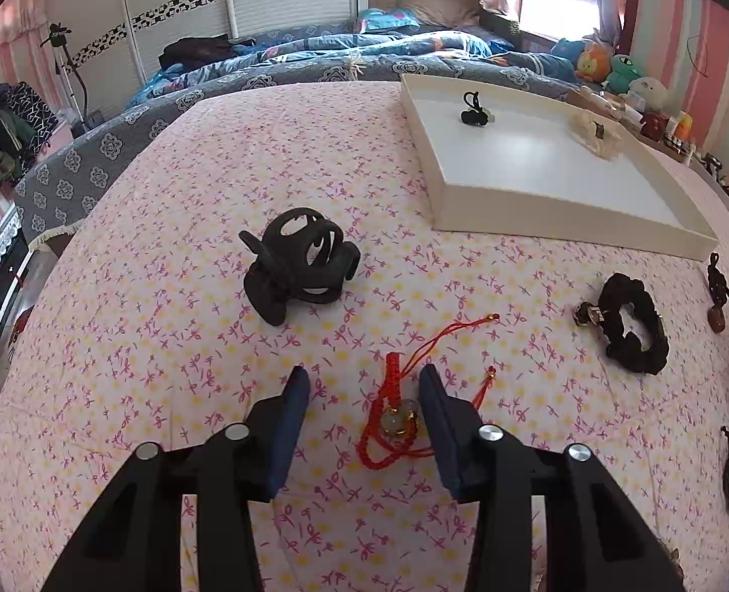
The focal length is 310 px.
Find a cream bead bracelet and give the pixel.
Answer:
[594,133]

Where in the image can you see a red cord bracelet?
[392,420]

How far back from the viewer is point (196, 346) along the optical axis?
13.7 cm

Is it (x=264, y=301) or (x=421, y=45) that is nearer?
(x=264, y=301)

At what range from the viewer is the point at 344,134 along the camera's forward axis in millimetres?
257

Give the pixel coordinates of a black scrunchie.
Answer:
(634, 324)

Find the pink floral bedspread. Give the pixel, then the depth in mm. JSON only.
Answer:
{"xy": [161, 329], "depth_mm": 142}

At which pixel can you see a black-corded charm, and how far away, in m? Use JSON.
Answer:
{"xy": [473, 113], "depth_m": 0.264}

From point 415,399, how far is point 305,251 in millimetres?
77

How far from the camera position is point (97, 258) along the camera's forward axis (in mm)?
176

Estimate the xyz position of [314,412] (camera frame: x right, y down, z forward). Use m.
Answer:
(-0.020, 0.048, 0.120)

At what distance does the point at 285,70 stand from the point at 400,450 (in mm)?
758

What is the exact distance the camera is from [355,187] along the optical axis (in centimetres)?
20.6

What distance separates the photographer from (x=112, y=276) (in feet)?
0.539

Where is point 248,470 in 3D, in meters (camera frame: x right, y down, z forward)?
(-0.029, 0.044, 0.066)

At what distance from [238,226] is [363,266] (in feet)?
0.288

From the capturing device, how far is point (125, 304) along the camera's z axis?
0.496 feet

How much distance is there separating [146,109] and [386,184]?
0.779 m

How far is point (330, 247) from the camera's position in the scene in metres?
0.138

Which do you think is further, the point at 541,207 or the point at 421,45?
the point at 421,45

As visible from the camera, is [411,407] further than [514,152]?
No

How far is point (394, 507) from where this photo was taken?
9.7 cm
